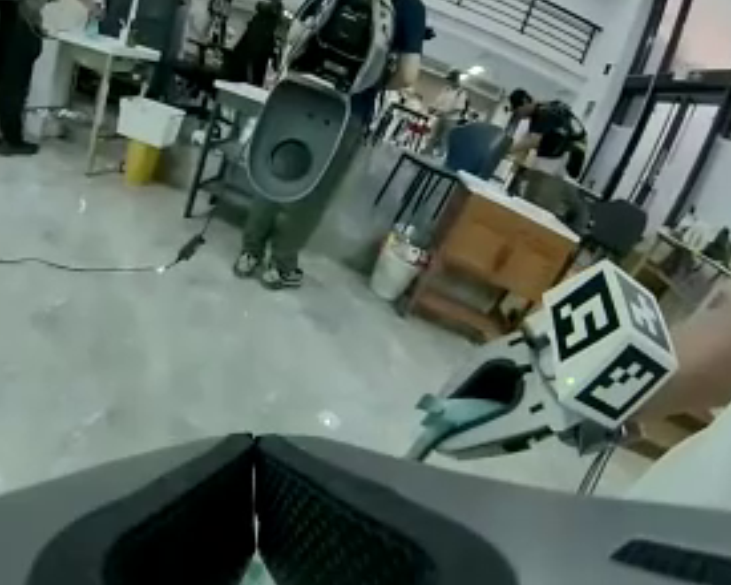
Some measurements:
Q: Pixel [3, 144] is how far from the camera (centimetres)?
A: 159.8 centimetres.
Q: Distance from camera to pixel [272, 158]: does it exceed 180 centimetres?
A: No.
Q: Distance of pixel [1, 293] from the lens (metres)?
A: 0.963 metres.
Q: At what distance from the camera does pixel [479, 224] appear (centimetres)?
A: 195.9 centimetres.
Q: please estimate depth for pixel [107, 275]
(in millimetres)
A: 1323 millimetres.
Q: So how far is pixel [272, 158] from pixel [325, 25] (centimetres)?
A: 53.2 centimetres.
